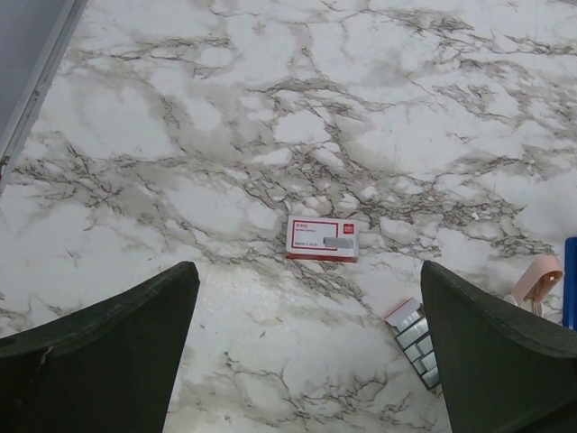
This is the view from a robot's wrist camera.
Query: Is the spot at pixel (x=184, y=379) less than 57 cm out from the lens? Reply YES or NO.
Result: YES
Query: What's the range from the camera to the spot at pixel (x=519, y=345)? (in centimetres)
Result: 7.1 cm
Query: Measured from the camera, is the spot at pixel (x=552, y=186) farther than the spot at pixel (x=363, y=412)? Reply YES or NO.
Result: YES
